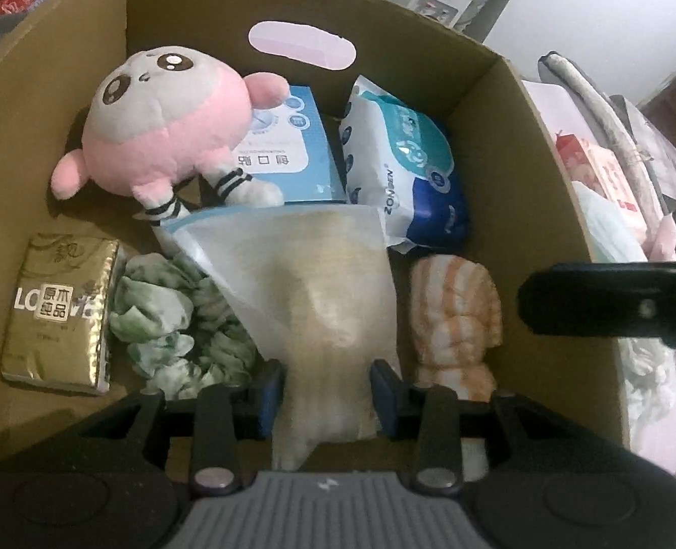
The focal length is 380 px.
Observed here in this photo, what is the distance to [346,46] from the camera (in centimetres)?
24.1

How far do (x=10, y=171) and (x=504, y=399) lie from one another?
0.690ft

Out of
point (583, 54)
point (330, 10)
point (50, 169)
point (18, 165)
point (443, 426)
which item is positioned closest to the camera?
point (443, 426)

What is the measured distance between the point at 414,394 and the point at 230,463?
0.06m

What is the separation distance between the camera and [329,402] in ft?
0.44

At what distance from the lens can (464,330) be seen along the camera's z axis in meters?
0.19

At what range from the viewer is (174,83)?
156 millimetres

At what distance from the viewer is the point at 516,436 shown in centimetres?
7.2

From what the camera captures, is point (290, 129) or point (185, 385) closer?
point (185, 385)

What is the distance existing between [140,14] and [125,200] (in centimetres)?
14.2

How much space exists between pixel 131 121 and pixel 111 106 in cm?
1.7

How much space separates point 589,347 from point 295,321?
13.7cm

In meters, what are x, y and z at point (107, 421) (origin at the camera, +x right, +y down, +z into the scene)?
(-0.057, 0.036, 0.076)

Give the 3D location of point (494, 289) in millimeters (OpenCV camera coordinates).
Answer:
(93, 8, 210)

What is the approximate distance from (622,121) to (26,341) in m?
1.01

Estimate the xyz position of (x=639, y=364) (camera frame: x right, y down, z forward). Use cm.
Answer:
(19.2, 5.6, 17.7)

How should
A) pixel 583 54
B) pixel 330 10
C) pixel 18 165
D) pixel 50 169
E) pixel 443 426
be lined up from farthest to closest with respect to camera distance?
pixel 583 54 → pixel 330 10 → pixel 50 169 → pixel 18 165 → pixel 443 426

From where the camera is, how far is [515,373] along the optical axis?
188 millimetres

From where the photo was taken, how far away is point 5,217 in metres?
0.12

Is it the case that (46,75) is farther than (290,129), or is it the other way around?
(290,129)

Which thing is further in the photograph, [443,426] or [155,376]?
[155,376]

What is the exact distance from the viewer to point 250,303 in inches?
5.72

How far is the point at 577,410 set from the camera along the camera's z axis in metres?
0.15
